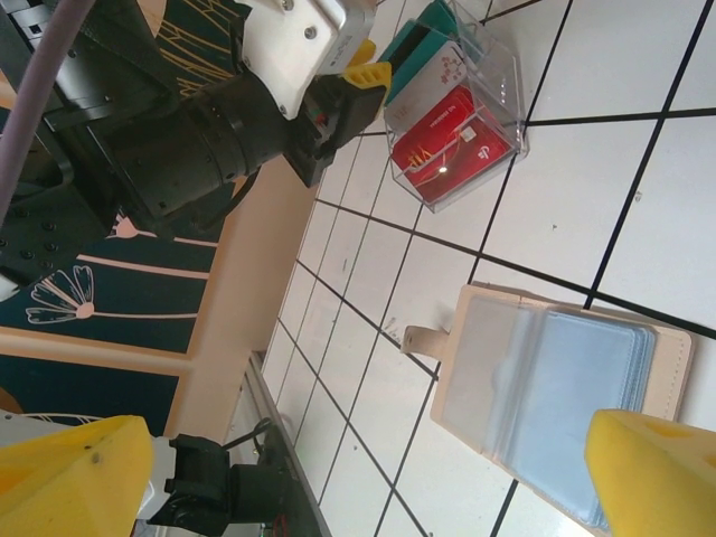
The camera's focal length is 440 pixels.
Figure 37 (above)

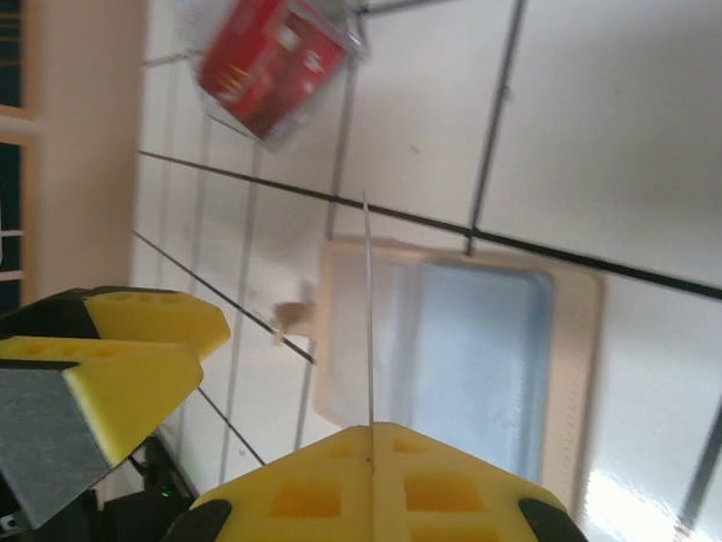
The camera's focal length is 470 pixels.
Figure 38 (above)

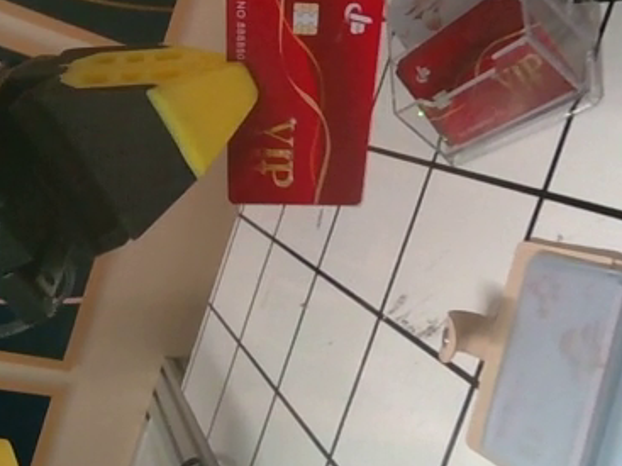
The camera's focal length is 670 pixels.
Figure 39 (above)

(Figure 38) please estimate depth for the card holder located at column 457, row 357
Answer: 192 millimeters
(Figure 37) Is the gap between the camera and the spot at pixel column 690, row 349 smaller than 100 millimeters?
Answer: no
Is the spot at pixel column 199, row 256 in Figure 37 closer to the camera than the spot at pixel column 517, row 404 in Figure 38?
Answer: no
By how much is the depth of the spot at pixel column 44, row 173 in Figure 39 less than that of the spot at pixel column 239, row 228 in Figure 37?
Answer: 504 millimeters
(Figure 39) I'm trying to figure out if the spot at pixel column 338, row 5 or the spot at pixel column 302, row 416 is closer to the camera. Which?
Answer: the spot at pixel column 338, row 5
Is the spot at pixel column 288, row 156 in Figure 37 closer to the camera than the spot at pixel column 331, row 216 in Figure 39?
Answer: yes
